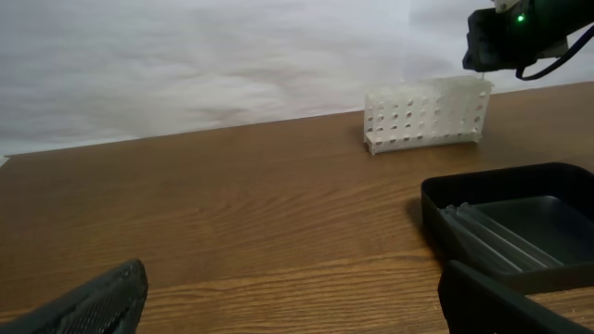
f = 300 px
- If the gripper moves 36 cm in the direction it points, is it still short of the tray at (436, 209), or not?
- Nope.
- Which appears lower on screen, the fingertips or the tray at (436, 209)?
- The fingertips.
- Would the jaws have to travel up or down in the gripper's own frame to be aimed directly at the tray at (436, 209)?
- Down.
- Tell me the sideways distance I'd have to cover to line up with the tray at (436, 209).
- Right: 14.0 cm.
